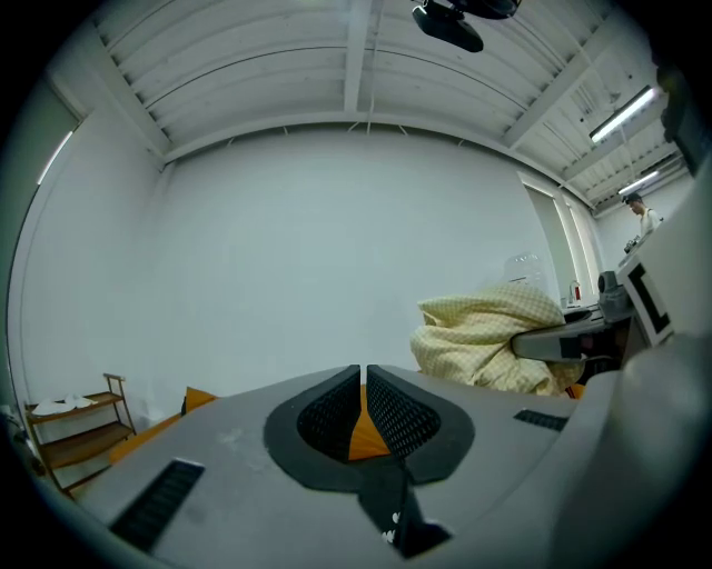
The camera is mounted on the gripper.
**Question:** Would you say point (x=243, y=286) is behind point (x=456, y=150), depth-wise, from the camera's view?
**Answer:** nope

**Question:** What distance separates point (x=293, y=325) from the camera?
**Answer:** 844 millimetres

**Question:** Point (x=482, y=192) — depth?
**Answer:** 1227 millimetres

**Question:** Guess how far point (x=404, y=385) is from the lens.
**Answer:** 79 millimetres

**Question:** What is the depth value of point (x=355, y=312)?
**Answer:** 902 millimetres

